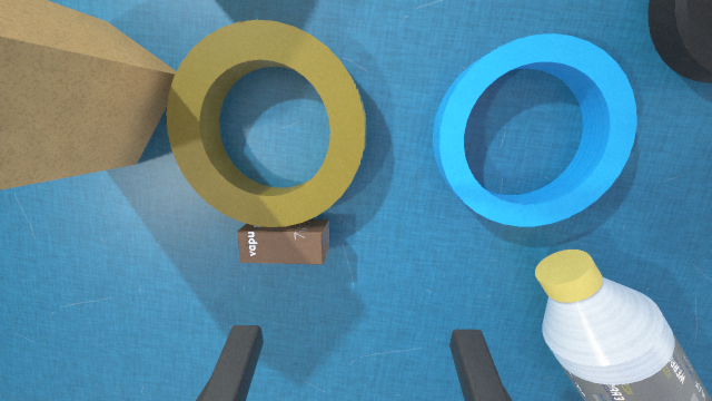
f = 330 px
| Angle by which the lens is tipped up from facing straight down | 15° |
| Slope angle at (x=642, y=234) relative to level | 0° |
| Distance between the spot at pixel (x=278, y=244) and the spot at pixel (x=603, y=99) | 0.196 m |
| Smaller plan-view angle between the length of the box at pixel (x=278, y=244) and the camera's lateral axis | 0° |
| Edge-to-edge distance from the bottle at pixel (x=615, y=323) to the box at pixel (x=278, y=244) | 0.126 m |
